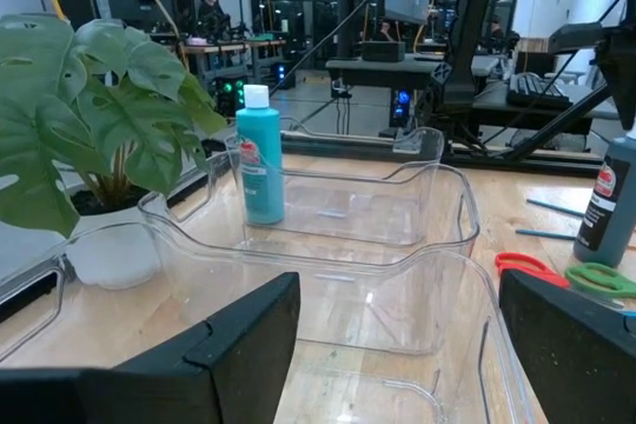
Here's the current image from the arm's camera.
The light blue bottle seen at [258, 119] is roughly 4.5 centimeters across.
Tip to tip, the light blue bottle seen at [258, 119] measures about 16.5 centimeters.
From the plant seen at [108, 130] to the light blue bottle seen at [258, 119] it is 18.4 centimeters.
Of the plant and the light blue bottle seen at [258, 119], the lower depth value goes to the plant.
